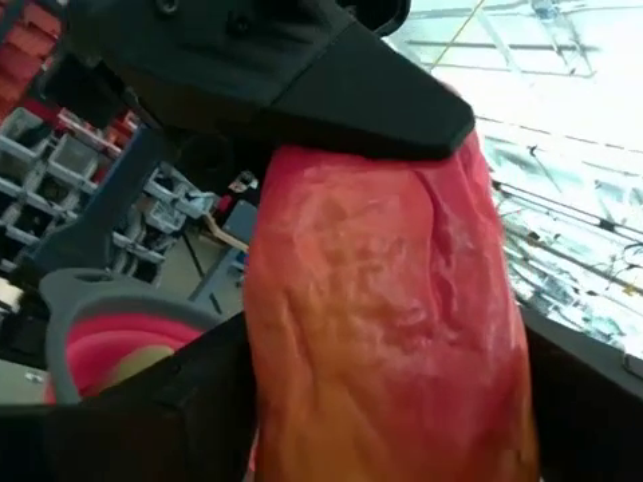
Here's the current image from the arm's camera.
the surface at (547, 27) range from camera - 3379 millimeters
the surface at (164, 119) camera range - 109 millimeters
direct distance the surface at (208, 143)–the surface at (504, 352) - 117 millimeters
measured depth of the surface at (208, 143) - 150 millimeters
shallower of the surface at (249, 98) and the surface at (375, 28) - the surface at (249, 98)
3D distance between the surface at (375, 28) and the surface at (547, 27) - 4004 millimeters
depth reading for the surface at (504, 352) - 74 millimeters
